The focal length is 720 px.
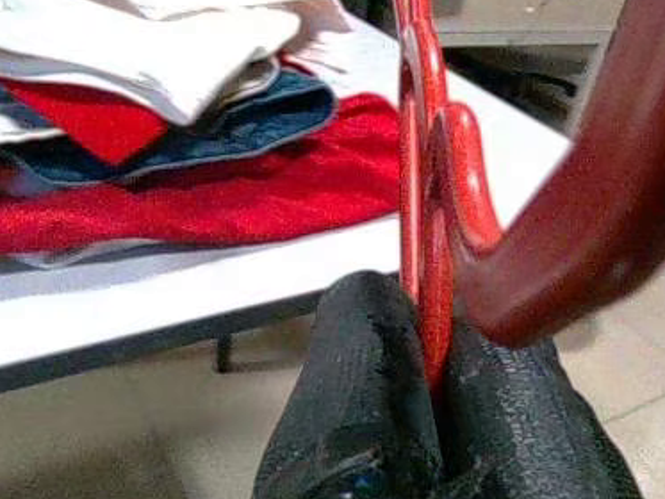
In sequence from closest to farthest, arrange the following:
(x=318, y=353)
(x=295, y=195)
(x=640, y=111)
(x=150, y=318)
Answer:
(x=640, y=111), (x=318, y=353), (x=150, y=318), (x=295, y=195)

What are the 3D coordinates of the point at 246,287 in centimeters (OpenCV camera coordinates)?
(-4.6, 2.1, 39.6)

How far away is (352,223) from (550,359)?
39.5cm

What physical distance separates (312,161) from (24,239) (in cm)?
17.9

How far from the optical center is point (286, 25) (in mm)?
479

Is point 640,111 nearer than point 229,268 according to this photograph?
Yes

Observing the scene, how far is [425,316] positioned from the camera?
7.8 centimetres

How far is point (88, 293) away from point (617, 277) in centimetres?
35.4

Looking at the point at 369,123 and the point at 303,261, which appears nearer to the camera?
the point at 303,261

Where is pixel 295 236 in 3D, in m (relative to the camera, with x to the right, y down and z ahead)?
(-0.023, -0.008, 0.442)

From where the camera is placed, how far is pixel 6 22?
379 mm

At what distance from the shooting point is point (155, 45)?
1.295 feet

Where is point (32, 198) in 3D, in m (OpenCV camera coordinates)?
(-0.155, -0.026, 0.383)

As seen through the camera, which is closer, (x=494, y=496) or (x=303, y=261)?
(x=494, y=496)

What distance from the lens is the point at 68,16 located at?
39.0cm

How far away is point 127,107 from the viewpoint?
1.303 ft

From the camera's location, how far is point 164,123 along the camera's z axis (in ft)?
1.347

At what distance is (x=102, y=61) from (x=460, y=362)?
0.355 meters

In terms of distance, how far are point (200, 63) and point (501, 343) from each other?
37.4cm

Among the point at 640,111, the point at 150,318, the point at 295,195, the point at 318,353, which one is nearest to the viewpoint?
the point at 640,111

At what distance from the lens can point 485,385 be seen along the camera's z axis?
0.216 feet

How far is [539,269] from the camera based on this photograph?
0.054m

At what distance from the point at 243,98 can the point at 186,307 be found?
5.58 inches
